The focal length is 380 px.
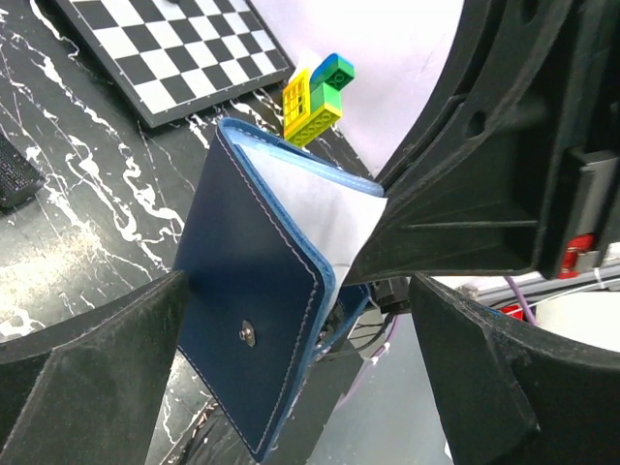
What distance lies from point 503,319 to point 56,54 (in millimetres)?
482

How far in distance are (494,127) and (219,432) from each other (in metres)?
0.378

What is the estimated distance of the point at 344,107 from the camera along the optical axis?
27.25 inches

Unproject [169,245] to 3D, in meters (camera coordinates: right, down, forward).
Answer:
(-0.144, 0.011, 0.408)

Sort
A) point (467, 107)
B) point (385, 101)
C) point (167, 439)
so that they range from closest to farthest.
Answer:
point (467, 107), point (167, 439), point (385, 101)

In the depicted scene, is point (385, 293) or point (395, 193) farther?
point (385, 293)

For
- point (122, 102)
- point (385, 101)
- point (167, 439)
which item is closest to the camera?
point (167, 439)

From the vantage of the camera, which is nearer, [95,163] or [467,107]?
[467,107]

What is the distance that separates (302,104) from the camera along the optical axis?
1.869 ft

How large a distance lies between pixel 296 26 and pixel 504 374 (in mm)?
697

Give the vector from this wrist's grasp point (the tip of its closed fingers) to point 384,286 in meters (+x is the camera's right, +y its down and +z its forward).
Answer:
(0.099, 0.042, 0.304)

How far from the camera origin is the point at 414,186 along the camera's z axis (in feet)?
0.442

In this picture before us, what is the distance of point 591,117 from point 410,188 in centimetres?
5.6

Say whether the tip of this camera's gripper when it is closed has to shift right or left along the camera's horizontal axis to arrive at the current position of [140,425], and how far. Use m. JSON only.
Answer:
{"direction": "left", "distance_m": 0.045}

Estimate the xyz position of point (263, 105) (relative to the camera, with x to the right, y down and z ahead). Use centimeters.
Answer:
(-6.0, -20.2, 58.7)

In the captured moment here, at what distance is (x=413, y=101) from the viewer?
2.066ft

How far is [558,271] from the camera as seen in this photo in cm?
13.6

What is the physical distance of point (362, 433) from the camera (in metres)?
0.496

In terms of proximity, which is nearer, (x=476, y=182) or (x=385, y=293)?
(x=476, y=182)

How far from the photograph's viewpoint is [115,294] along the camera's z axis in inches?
13.98

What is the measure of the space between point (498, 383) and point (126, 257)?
0.363 m

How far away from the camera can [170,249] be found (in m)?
0.406

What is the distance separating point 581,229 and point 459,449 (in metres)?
0.082

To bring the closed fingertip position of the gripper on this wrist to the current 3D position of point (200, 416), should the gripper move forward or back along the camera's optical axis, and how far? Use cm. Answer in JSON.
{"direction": "forward", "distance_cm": 22.0}

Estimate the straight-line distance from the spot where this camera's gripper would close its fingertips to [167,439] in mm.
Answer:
283

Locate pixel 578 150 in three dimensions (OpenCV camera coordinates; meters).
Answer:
(0.085, -0.026, 0.116)

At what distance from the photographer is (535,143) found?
0.407ft
